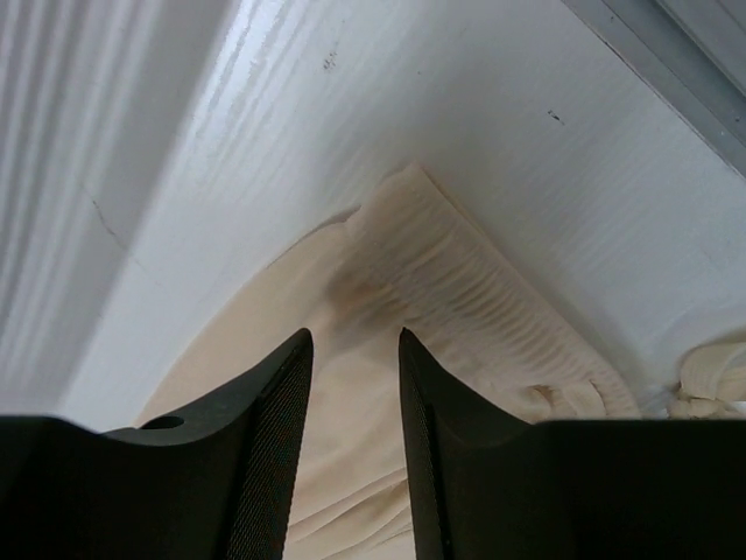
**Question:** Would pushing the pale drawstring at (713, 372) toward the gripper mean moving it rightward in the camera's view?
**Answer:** No.

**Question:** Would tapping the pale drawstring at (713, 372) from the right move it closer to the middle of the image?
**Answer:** Yes.

